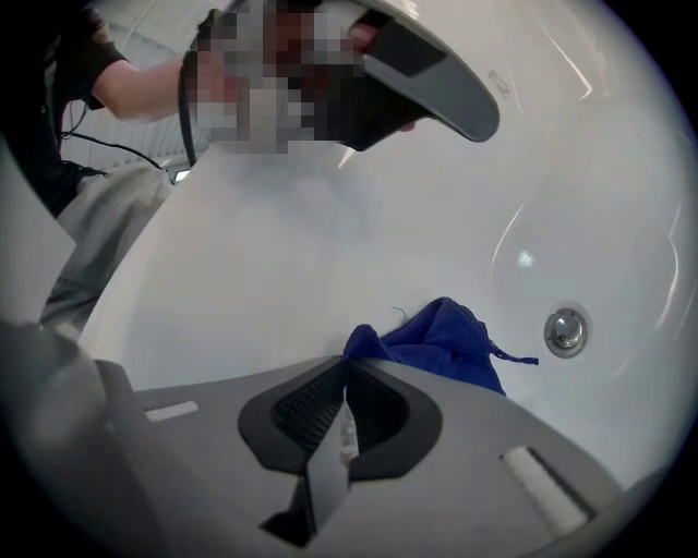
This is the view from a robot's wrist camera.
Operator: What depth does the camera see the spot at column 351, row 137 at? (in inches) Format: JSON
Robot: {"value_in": 4.0}
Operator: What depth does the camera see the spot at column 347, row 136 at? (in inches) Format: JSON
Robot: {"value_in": 3.9}
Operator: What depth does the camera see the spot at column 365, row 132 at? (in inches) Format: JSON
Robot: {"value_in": 3.8}
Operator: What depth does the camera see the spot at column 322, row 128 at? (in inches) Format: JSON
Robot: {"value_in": 3.6}
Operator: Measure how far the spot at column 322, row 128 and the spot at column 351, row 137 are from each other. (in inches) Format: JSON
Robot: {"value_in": 0.9}
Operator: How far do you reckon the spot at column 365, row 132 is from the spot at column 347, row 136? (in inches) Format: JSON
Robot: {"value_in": 0.6}
